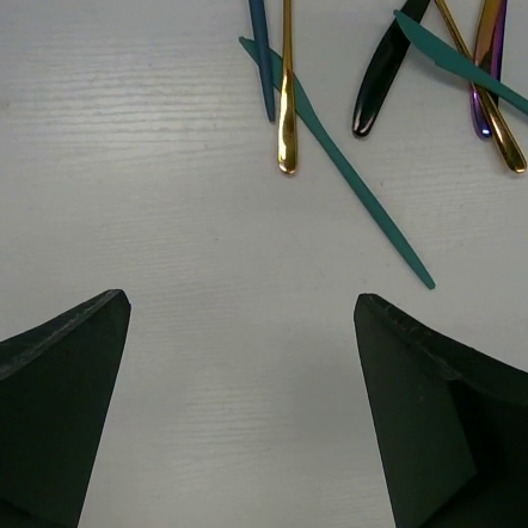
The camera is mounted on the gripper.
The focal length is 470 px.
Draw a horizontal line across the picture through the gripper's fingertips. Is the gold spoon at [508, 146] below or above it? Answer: above
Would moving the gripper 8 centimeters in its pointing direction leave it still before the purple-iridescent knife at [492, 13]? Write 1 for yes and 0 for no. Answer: 1
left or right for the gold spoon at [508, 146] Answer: right
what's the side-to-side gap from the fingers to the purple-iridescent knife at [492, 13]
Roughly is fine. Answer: 14 centimeters to the right
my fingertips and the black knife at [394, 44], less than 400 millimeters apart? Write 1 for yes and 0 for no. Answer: 1
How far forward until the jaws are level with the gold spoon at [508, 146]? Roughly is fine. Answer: 14 centimeters
